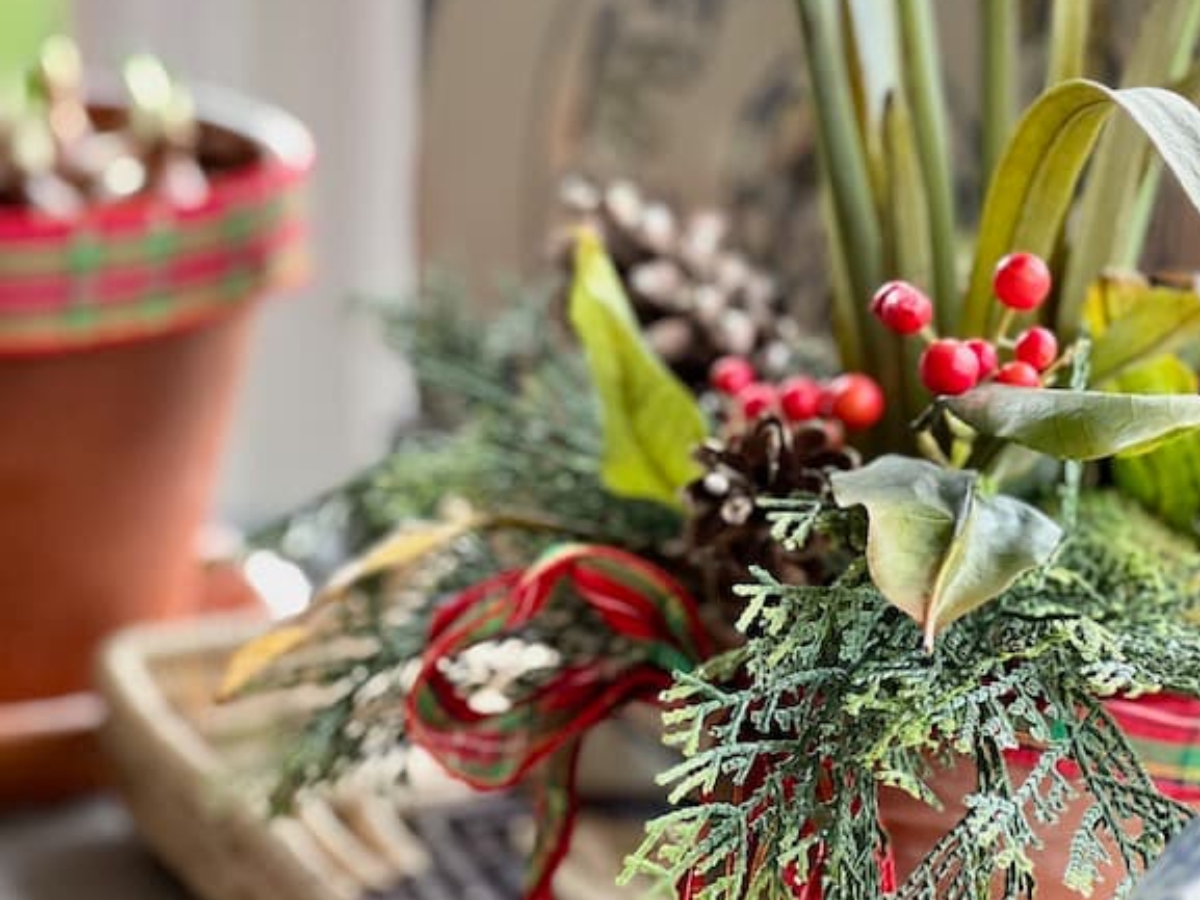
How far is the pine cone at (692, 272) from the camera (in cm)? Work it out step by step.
Opposite edges: (574, 178), (785, 376)
True span ≈ 7.8 cm
Span in the image = √((785 - 574)² + (376 - 178)²) = 289 px
Focal length ≈ 2450 px
Distance from the camera = focal length × true span / span in the image = 2450 × 7.8 / 289 = 66.1 cm
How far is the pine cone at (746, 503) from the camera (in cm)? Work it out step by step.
Opposite edges: (726, 431), (726, 634)
True span ≈ 4.2 cm
Span in the image = 634 - 431 = 203 px
Distance from the camera = focal length × true span / span in the image = 2450 × 4.2 / 203 = 50.7 cm
